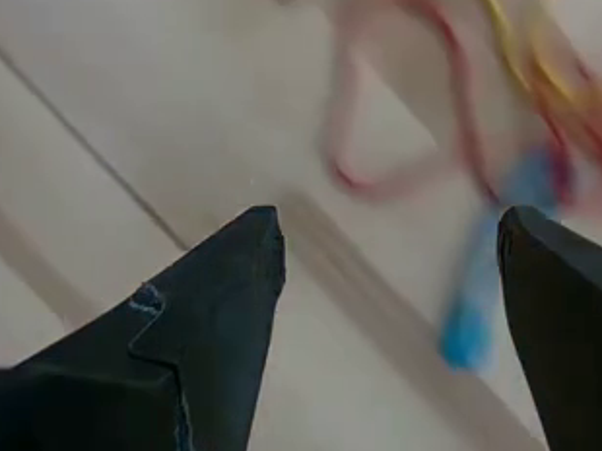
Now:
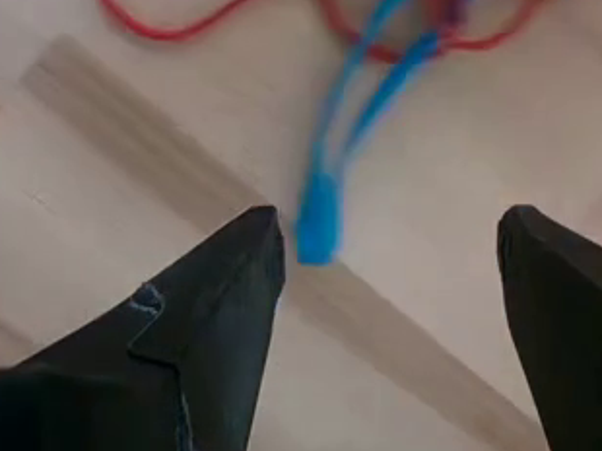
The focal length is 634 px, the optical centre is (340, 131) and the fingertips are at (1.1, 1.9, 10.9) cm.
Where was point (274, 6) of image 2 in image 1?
[445, 178]
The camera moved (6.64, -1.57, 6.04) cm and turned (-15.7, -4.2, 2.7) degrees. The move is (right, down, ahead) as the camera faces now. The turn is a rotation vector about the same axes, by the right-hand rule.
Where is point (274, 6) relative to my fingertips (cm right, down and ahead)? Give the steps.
Same point in image 1: (445, 178)
Lens distortion: small
With the camera's turn undone = (445, 178) rotated by (15.7, 4.2, -2.7) degrees = (494, -5)
Disparity in x = 494 - 274 = 220 px
Pixels from centre = 494 - 340 = 154 px
Depth = (focal length · move right - pixels from centre · move ahead) / disparity = (634 · 6.64 - 154 · 6.04) / 220 = (4209.76 - 930.16) / 220 = 3279.6 / 220 = 14.9 cm
Right of the camera = (x - centre x) · depth / focal length = (274 - 340) · 14.9 / 634 = -1.6 cm
Down from the camera = (y - centre y) · depth / focal length = (6 - 131) · 14.9 / 634 = -2.9 cm
From the fingertips = (right, down, depth) - fingertips = (-1.6, -2.9, 14.9) - (1.1, 1.9, 10.9) = (-2.7, -4.8, 4.0) cm
Would the fingertips close on that exact spot? no
